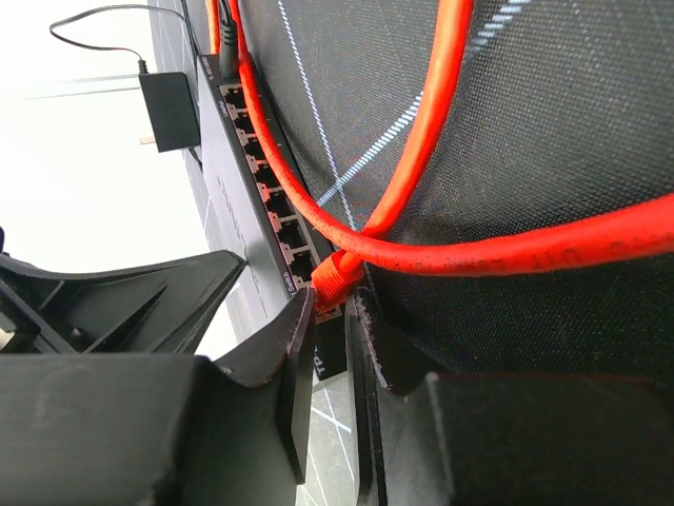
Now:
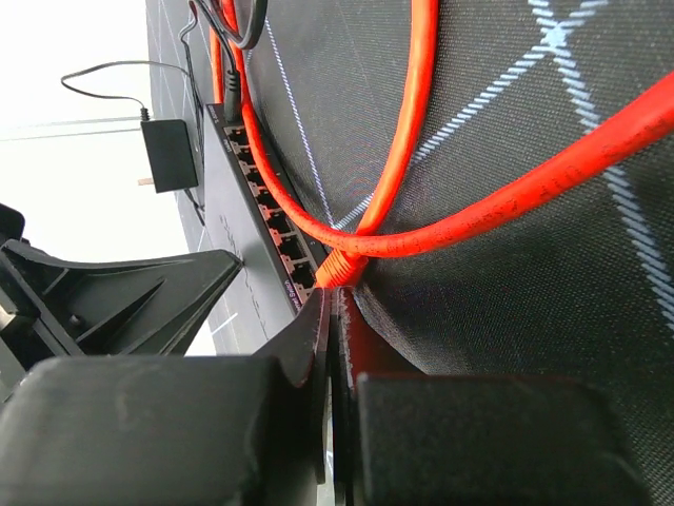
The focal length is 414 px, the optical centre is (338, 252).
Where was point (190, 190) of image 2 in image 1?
[194, 149]
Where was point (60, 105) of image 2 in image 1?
[56, 57]
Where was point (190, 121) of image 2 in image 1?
[189, 73]
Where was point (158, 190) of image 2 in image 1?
[160, 149]
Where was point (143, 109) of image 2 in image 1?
[141, 61]
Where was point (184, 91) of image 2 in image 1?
[182, 38]
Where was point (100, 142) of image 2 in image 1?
[101, 97]
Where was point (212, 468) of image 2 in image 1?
on the gripper
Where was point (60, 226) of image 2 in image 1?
[66, 186]
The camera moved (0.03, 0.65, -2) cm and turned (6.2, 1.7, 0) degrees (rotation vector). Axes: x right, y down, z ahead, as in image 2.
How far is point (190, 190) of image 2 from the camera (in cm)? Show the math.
Same point in image 1: (194, 149)
Lens distortion: small
Without the rotation = (194, 149) rotated by (-6.2, -1.7, 0) degrees = (183, 195)
Parallax in x = 183 - 190 = -7 px, too small to triangulate
Depth ~ 49.3 cm
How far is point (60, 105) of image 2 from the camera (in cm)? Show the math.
Same point in image 1: (56, 57)
Lens distortion: small
Without the rotation = (56, 57) rotated by (-6.2, -1.7, 0) degrees = (51, 106)
Parallax in x = 51 - 60 = -9 px, too small to triangulate
Depth ~ 64.8 cm
